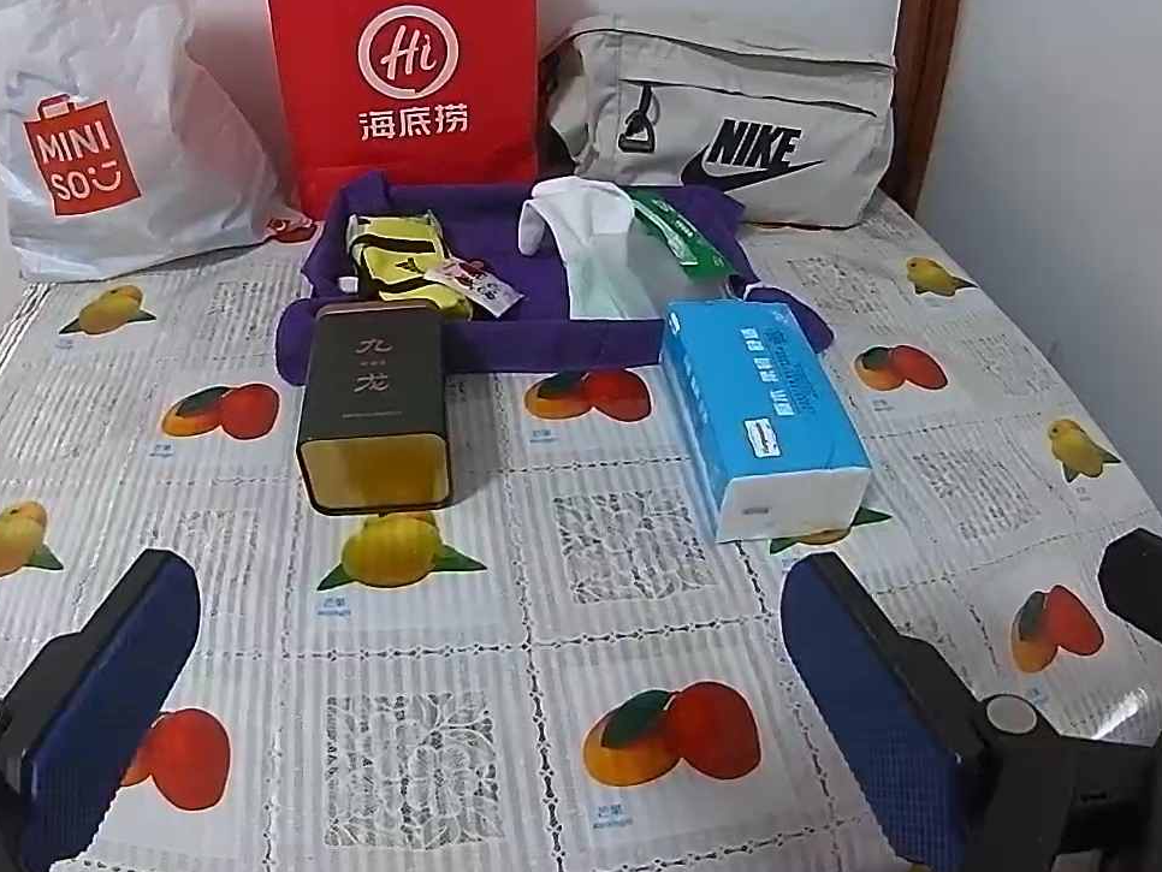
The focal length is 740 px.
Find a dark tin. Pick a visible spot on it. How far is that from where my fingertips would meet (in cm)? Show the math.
Where the fingertips would meet: pixel (489, 544), depth ≈ 13.1 cm
Dark tin: pixel (372, 407), depth ≈ 39.0 cm
Forward = object depth − fingertip depth = 39.0 − 13.1 = 25.9 cm
Right of the fingertips ≈ -6.3 cm
Down from the fingertips ≈ -0.5 cm
Total distance = √(forward² + right² + down²) = √(25.9² + (-6.3)² + (-0.5)²) = 26.7 cm
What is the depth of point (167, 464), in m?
0.44
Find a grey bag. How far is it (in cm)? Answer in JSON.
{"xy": [727, 117], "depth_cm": 62.5}
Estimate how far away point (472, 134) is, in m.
0.65
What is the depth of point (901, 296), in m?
0.58
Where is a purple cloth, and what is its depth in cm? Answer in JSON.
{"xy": [503, 342], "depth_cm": 49.4}
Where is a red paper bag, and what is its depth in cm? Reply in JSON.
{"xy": [402, 46], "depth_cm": 58.9}
